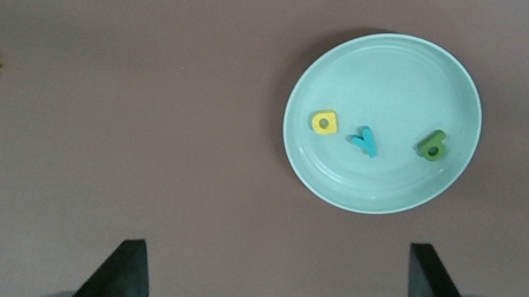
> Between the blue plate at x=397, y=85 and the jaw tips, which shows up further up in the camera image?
The blue plate at x=397, y=85
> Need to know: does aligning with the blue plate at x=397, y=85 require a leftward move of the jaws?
No
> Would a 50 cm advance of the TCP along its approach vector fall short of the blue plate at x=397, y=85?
No
